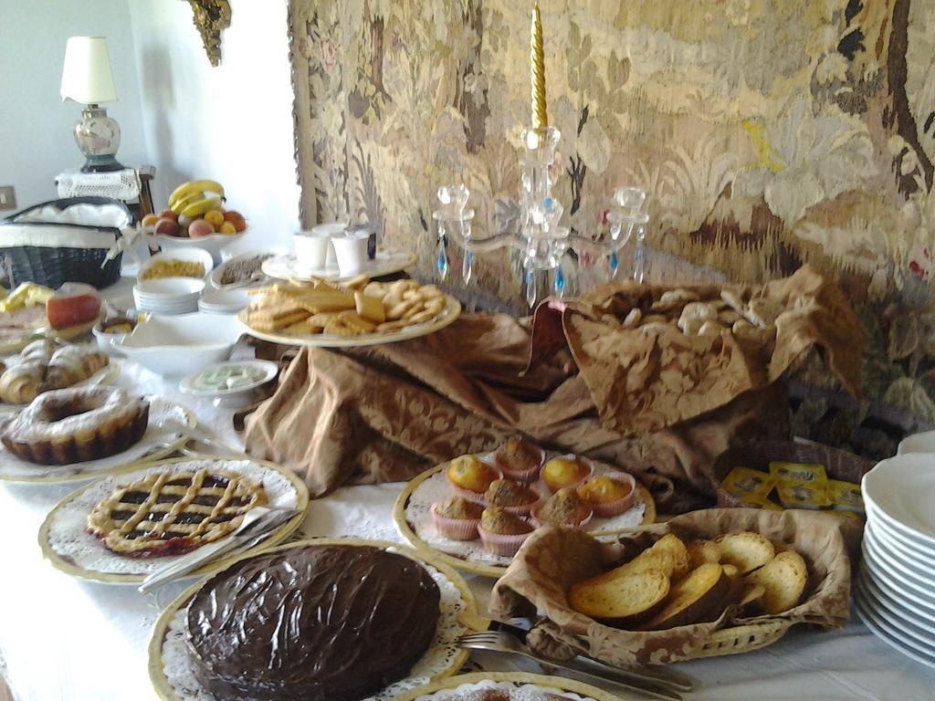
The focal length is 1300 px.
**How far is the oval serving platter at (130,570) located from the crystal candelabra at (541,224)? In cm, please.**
69.2

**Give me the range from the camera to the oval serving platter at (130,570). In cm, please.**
148.1

